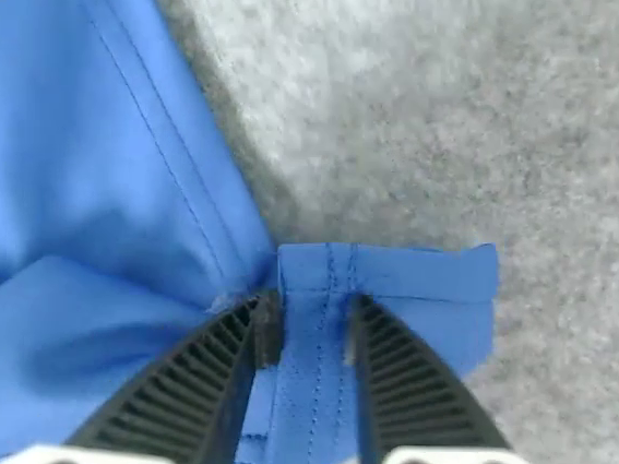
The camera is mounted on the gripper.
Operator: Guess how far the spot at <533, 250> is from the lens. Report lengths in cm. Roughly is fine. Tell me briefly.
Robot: Seen from the camera, the spot at <533, 250> lies at a depth of 15 cm.
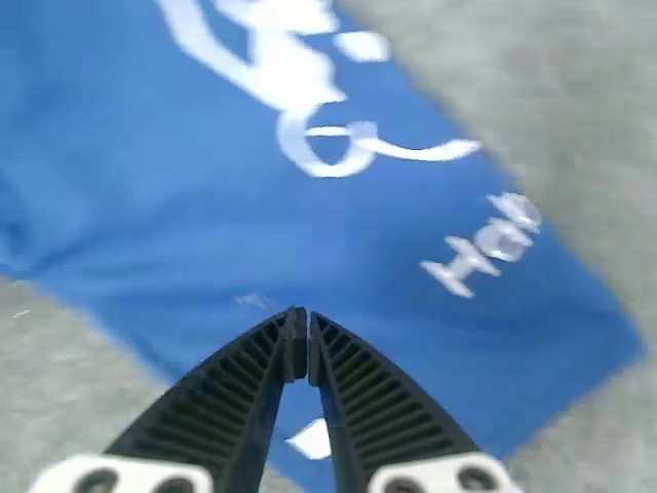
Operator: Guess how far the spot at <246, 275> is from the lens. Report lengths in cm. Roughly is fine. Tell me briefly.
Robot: Seen from the camera, the spot at <246, 275> lies at a depth of 18 cm.
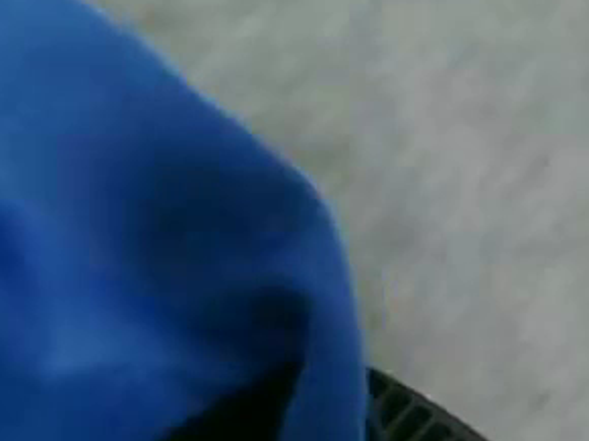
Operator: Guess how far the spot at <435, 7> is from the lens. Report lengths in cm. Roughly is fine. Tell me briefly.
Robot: Seen from the camera, the spot at <435, 7> lies at a depth of 29 cm.
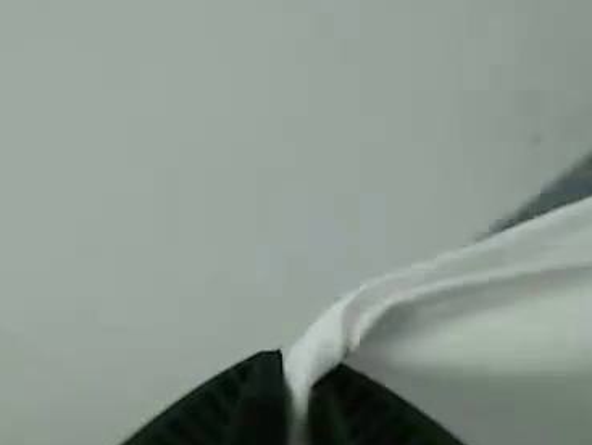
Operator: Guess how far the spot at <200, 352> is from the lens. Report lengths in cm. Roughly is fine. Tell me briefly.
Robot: Seen from the camera, the spot at <200, 352> lies at a depth of 60 cm.
